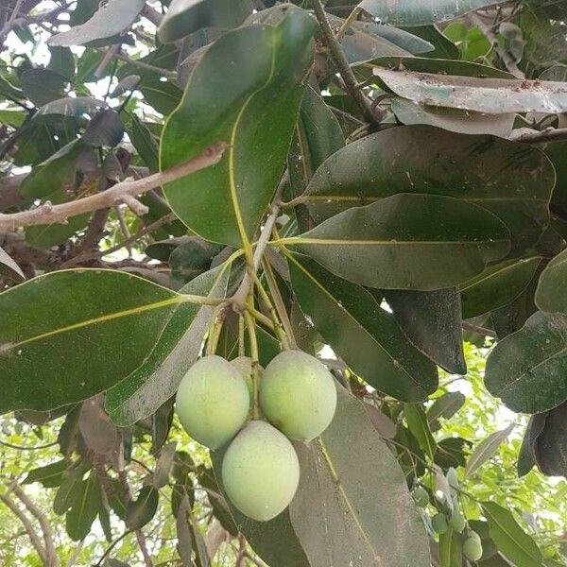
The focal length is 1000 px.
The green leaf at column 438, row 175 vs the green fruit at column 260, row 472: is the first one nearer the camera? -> Nope.
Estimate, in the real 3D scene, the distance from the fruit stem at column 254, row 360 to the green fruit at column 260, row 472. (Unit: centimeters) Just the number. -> 5.5
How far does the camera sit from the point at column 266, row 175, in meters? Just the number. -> 0.424
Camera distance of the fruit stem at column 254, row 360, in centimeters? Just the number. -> 40.6
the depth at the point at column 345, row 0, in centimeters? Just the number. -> 63.9
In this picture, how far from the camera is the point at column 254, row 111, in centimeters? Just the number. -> 38.6
